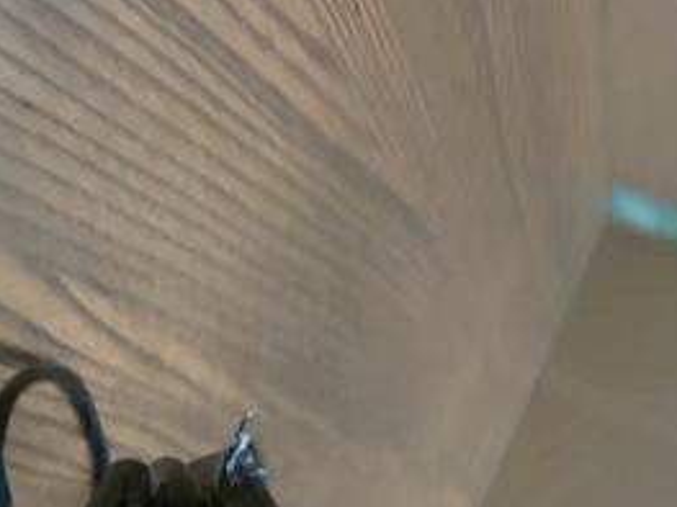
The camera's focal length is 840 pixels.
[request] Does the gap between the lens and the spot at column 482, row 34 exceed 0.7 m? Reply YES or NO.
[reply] NO
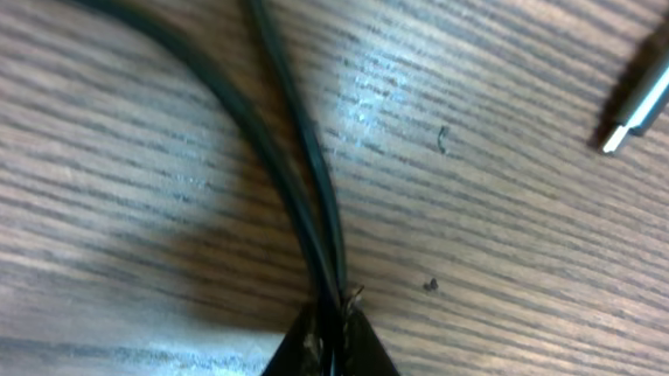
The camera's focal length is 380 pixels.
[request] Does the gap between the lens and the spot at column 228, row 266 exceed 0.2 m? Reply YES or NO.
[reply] NO
